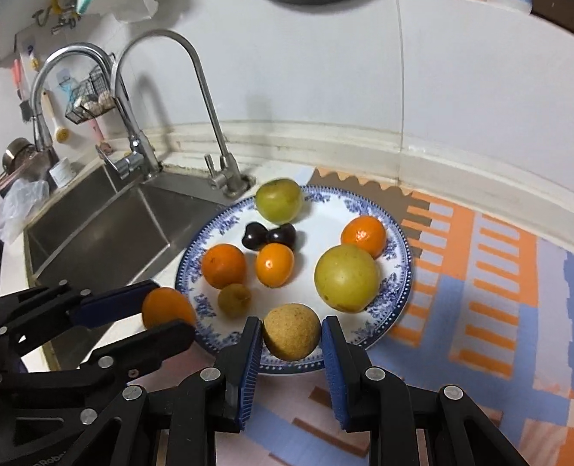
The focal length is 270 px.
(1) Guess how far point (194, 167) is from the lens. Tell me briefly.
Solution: About 0.475 meters from the camera.
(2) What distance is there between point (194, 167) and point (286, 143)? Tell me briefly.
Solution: Roughly 0.193 meters.
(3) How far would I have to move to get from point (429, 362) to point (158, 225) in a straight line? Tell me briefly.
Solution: Around 0.610 meters, point to point.
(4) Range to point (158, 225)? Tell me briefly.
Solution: Approximately 0.590 meters.
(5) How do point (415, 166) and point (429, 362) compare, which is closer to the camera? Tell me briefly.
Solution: Point (429, 362), by the look of it.
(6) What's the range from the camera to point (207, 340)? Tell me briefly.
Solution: Around 0.185 meters.
